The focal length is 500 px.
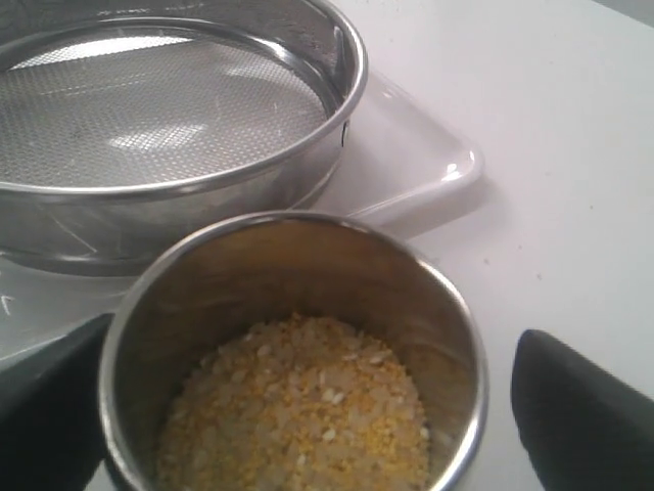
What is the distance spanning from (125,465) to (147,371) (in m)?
0.030

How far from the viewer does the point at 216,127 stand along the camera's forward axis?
275 mm

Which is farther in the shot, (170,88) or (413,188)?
(170,88)

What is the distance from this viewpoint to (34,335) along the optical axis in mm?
177

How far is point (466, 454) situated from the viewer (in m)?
0.094

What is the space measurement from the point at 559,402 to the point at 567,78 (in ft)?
1.048

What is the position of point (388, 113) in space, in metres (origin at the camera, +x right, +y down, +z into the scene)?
(0.038, -0.068, 0.302)

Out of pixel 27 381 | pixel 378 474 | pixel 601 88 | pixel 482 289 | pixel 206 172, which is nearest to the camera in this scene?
pixel 27 381

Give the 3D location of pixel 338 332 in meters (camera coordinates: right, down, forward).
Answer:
(0.003, 0.028, 0.131)

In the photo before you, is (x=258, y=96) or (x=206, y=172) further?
(x=258, y=96)

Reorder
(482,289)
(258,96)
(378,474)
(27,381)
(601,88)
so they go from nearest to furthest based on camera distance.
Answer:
(27,381), (378,474), (482,289), (258,96), (601,88)

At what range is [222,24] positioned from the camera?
0.324m

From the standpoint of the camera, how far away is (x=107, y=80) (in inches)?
12.00

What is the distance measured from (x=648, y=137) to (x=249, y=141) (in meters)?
0.232

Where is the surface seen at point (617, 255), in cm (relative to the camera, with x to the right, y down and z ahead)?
(12.9, 1.3, 22.5)

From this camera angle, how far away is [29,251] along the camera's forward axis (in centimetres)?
18.1

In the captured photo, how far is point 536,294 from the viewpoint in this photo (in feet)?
0.674

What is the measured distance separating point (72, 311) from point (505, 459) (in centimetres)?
15.5

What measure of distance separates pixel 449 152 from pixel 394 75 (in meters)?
0.094

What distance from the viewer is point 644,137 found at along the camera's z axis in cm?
29.9

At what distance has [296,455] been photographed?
108 millimetres

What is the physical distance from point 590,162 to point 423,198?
0.104 meters

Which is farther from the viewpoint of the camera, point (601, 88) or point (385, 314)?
point (601, 88)
